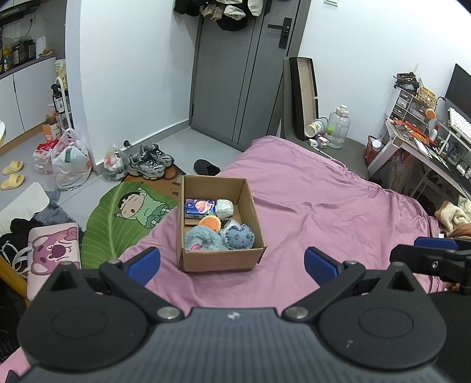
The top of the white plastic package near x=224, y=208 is 1.4 in above the bed.
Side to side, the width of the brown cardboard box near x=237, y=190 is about 6.5 in.
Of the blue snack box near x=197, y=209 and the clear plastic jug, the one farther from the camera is the clear plastic jug.
